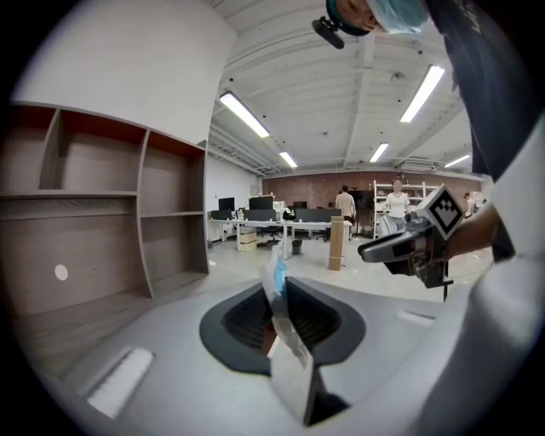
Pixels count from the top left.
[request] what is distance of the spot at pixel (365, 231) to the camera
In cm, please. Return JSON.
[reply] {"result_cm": 405.4}
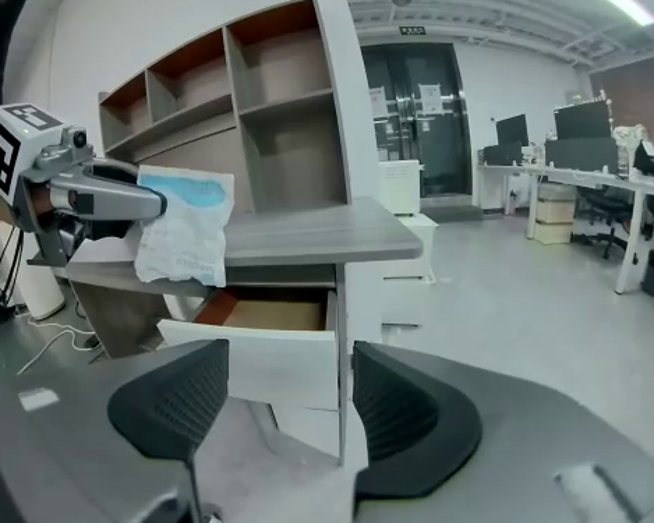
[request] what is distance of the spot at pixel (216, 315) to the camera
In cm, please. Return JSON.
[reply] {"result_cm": 29.6}
